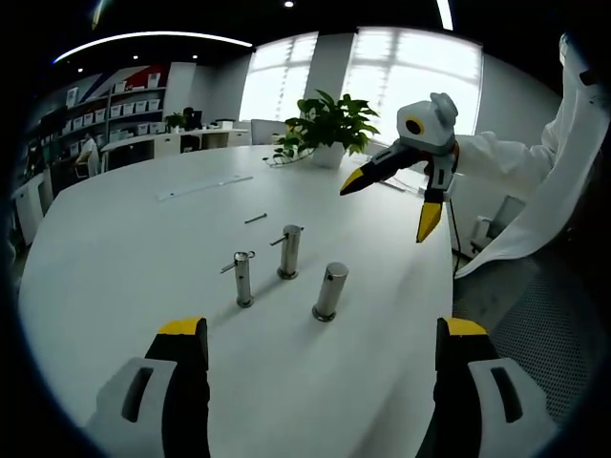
(1) Camera distance of the surface at <209, 363>? Give it in cm.
Solution: 12.7 centimetres
(2) Is the surface at <366, 361> further back in the scene than the surface at <205, 281>?
Solution: No
(3) I'm trying to tell which is farther from the camera, the surface at <385, 142> or the surface at <355, 108>.
Solution: The surface at <385, 142>
